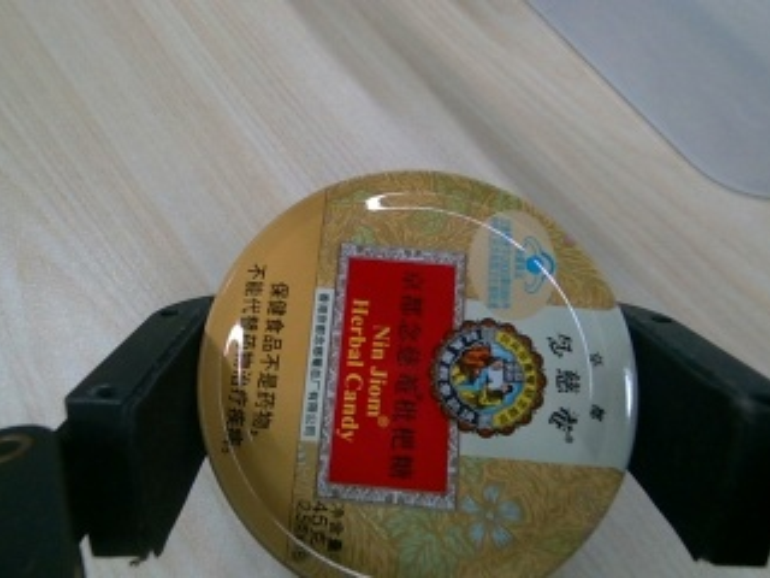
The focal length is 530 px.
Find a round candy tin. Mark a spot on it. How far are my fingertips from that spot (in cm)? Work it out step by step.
Where the fingertips would meet: at (394, 319), depth ~ 11.2 cm
Round candy tin: at (415, 391), depth ~ 6.9 cm
Forward = object depth - fingertip depth = 6.9 - 11.2 = -4.3 cm
Right of the fingertips ~ -0.1 cm
Down from the fingertips ~ 0.7 cm
Distance = sqrt(forward**2 + right**2 + down**2) = sqrt((-4.3)**2 + (-0.1)**2 + 0.7**2) = 4.4 cm
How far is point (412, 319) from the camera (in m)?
0.072
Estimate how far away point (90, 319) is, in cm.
13.9
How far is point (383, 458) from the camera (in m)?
0.067
